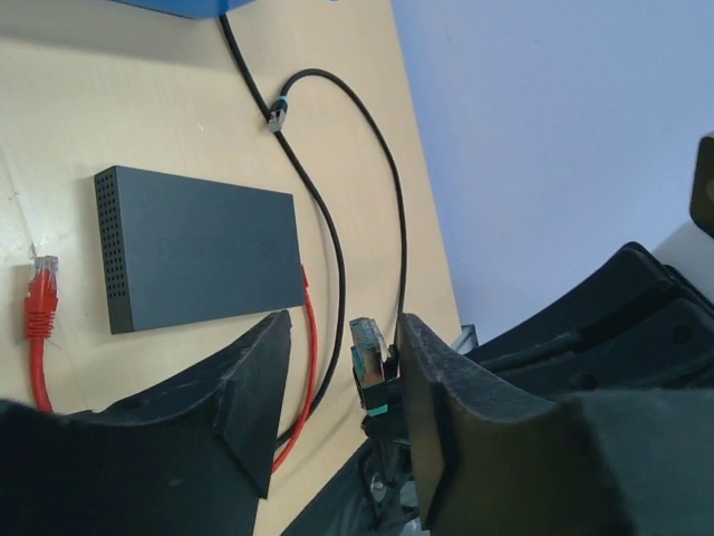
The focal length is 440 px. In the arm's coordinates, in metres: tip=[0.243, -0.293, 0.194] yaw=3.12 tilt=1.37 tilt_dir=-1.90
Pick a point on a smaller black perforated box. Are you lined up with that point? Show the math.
Smaller black perforated box: pixel (196, 250)
Spot straight below the gripper: (79, 359)
Gap right in the image ≈ 0.048 m
Gap up in the image ≈ 0.076 m
Image right, in the arm's axes = (cos(yaw), sin(yaw)) = (cos(3.12), sin(3.12)) = (-1.000, 0.022)
Image up, in the arm's axes = (-sin(yaw), cos(yaw)) = (-0.022, -1.000)
Move = gap right × image right + gap up × image up = 0.048 × (-1.000, 0.022) + 0.076 × (-0.022, -1.000) = (-0.050, -0.075) m
New position = tip + move = (0.243, -0.293) + (-0.050, -0.075) = (0.193, -0.368) m
Length of the move = √((-0.050)² + (-0.075)²) = 0.090 m
Lined up (within 0.02 m)? 0.090 ≥ 0.02, so no
